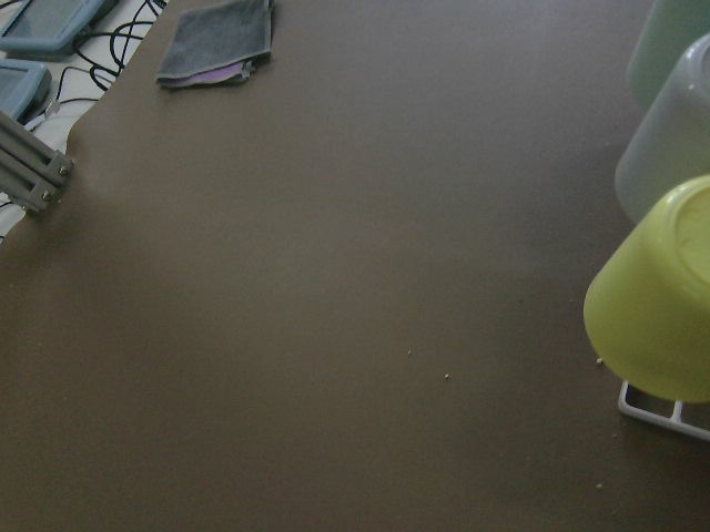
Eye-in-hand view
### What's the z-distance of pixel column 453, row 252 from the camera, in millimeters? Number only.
374

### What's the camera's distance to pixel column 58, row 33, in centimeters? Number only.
87.9

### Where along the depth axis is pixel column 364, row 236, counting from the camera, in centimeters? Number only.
40.4

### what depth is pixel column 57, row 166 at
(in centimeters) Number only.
54.0

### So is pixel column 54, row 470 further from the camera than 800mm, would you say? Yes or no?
no

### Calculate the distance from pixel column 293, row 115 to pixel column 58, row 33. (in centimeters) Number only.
65.0

